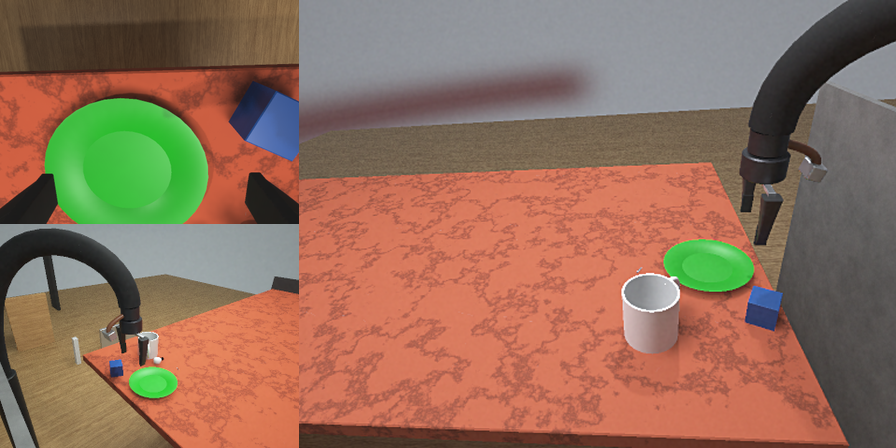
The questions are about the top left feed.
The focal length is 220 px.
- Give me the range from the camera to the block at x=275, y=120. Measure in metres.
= 0.17
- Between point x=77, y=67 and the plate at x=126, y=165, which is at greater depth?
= point x=77, y=67
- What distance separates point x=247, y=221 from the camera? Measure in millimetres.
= 259
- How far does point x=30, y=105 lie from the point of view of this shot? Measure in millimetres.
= 226
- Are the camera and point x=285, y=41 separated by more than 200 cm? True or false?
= false
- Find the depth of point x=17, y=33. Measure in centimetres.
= 97
